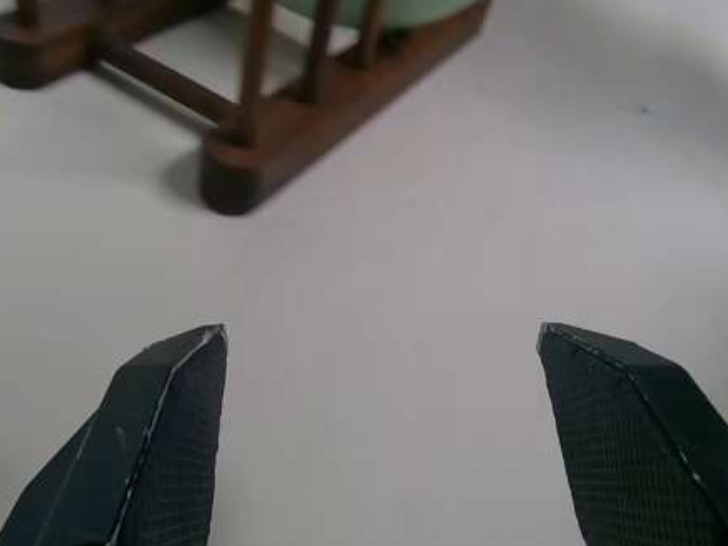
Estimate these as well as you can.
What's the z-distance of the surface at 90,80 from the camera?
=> ~24.5 cm
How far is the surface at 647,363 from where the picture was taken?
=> ~8.2 cm
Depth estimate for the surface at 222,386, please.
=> ~10.1 cm
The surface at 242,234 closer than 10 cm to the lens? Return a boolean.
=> false
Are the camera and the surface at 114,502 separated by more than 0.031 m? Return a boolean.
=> true
